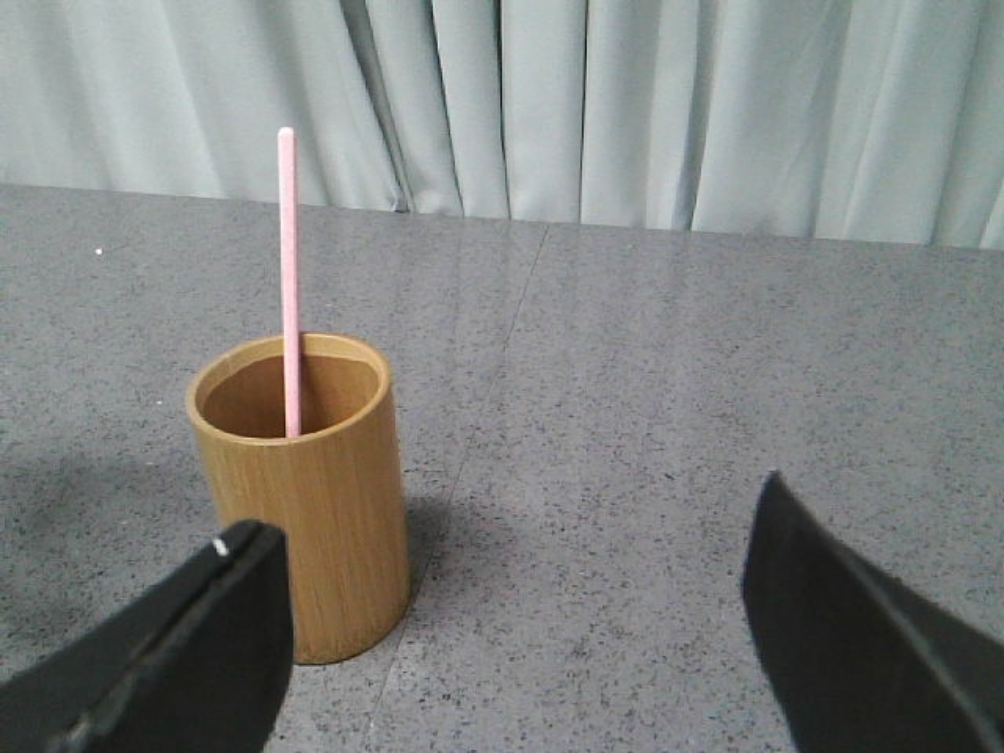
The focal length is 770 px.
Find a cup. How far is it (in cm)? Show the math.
Pixel: (325, 485)
Endpoints: (216, 508), (400, 488)
Size in the image = √((400 − 216)² + (508 − 488)²) = 185 px
True size ≈ 7.6 cm
Depth = focal length × true size ÷ size in the image = 770 × 7.6 ÷ 185 = 31.6 cm
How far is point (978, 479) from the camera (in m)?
0.455
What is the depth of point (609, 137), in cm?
71.7
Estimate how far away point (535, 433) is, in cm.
49.5
